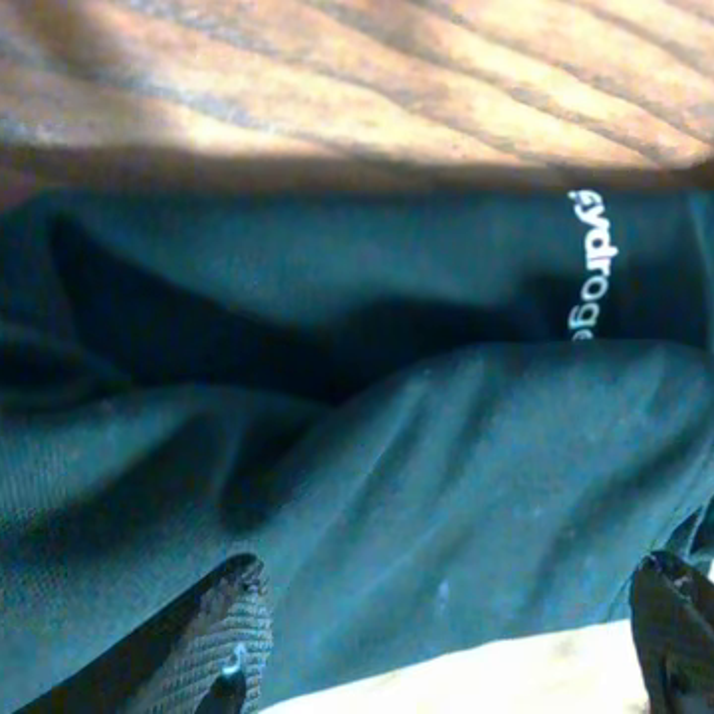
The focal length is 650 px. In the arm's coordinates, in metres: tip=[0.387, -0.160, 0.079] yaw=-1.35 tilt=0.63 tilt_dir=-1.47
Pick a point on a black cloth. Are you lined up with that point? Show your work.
Black cloth: pixel (151, 387)
Spot straight below the gripper: (251, 361)
Gap right in the image ≈ -0.022 m
Gap up in the image ≈ 0.001 m
Image right, in the arm's axes = (cos(yaw), sin(yaw)) = (cos(-1.35), sin(-1.35)) = (0.219, -0.976)
Image up, in the arm's axes = (-sin(yaw), cos(yaw)) = (0.976, 0.219)
Move = gap right · image right + gap up · image up = -0.022 · (0.219, -0.976) + 0.001 · (0.976, 0.219) = (-0.004, 0.022) m
Goal = tip + move = (0.387, -0.160) + (-0.004, 0.022) = (0.383, -0.138) m
Distance to move = √((-0.004)² + 0.022²) = 0.022 m
Lined up (within 0.02 m)? 0.022 ≥ 0.02, so no
